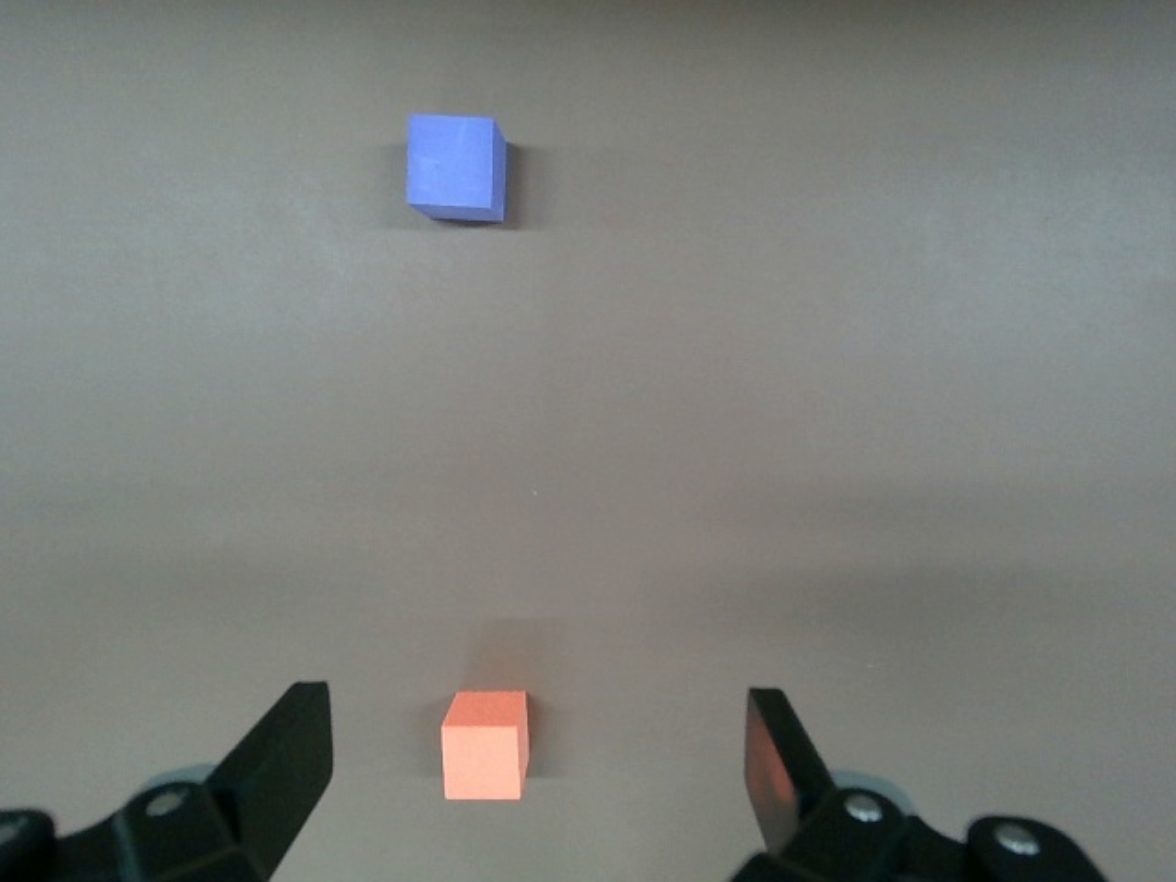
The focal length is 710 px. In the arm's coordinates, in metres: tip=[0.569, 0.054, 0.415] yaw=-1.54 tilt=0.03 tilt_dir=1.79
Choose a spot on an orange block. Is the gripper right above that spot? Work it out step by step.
Orange block: pixel (484, 730)
Going straight down, the gripper lands at: (589, 455)
Gap right in the image: about -0.084 m
Gap up in the image: about -0.213 m
Image right, in the arm's axes = (cos(yaw), sin(yaw)) = (cos(-1.54), sin(-1.54)) = (0.031, -1.000)
Image up, in the arm's axes = (-sin(yaw), cos(yaw)) = (1.000, 0.031)
Move = gap right * image right + gap up * image up = -0.084 * (0.031, -1.000) + (-0.213) * (1.000, 0.031) = (-0.216, 0.077) m
Target = tip + move = (0.569, 0.054) + (-0.216, 0.077) = (0.353, 0.131) m
Length of the move = sqrt((-0.216)^2 + 0.077^2) = 0.229 m
Lined up (within 0.02 m)? 0.229 >= 0.02, so no
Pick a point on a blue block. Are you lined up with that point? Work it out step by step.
Blue block: pixel (454, 151)
Going straight down, the gripper lands at: (589, 455)
Gap right in the image: about -0.088 m
Gap up in the image: about 0.221 m
Image right, in the arm's axes = (cos(yaw), sin(yaw)) = (cos(-1.54), sin(-1.54)) = (0.031, -1.000)
Image up, in the arm's axes = (-sin(yaw), cos(yaw)) = (1.000, 0.031)
Move = gap right * image right + gap up * image up = -0.088 * (0.031, -1.000) + 0.221 * (1.000, 0.031) = (0.218, 0.095) m
Target = tip + move = (0.569, 0.054) + (0.218, 0.095) = (0.787, 0.149) m
Length of the move = sqrt(0.218^2 + 0.095^2) = 0.238 m
Lined up (within 0.02 m)? 0.238 >= 0.02, so no
